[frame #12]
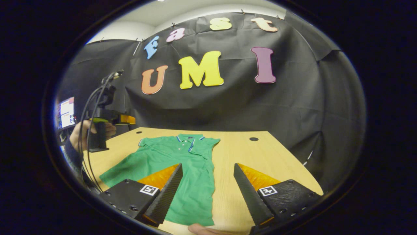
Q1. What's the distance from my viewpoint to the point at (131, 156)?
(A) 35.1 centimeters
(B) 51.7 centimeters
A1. A

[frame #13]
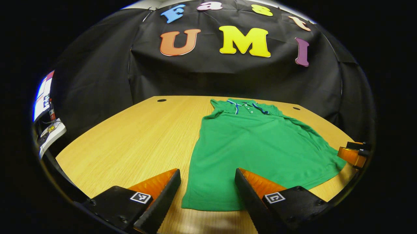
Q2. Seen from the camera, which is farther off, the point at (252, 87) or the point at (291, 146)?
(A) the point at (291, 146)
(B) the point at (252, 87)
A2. B

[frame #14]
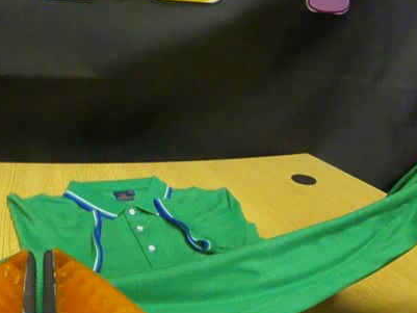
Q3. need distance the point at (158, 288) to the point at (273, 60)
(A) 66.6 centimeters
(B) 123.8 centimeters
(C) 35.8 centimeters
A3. A

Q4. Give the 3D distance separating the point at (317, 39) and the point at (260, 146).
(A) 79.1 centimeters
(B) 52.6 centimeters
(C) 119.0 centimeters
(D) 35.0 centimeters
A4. D

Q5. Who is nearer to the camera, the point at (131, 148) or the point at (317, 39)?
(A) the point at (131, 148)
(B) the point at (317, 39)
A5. A

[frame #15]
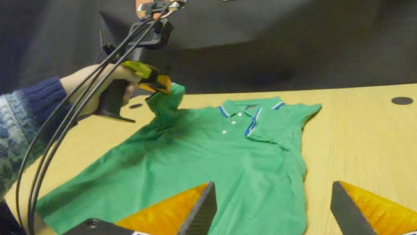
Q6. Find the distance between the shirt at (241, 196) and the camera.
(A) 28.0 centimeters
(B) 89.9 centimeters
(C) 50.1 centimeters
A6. A

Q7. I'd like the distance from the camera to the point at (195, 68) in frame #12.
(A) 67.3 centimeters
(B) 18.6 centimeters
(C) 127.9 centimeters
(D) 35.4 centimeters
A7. A

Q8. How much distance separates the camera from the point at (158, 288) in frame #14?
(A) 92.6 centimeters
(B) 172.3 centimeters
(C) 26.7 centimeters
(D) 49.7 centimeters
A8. C

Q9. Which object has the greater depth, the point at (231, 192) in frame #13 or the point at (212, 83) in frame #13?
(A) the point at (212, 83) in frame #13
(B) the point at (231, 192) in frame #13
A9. A

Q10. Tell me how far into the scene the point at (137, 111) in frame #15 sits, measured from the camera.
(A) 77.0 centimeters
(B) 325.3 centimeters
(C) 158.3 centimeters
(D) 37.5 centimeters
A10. A

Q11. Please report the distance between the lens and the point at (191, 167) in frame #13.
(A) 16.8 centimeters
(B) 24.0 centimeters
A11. A

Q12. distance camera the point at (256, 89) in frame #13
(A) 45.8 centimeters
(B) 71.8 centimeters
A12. B

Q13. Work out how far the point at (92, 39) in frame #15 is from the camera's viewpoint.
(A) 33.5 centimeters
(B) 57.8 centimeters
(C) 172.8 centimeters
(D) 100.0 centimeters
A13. D

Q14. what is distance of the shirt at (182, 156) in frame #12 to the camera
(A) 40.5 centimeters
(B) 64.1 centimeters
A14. A

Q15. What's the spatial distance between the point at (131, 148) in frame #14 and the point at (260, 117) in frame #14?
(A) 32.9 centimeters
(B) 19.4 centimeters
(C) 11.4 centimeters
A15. A

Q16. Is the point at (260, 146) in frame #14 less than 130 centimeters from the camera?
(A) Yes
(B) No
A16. A

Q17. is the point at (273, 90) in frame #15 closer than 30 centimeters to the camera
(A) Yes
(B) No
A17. B

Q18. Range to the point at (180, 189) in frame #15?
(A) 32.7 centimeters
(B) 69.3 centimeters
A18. A

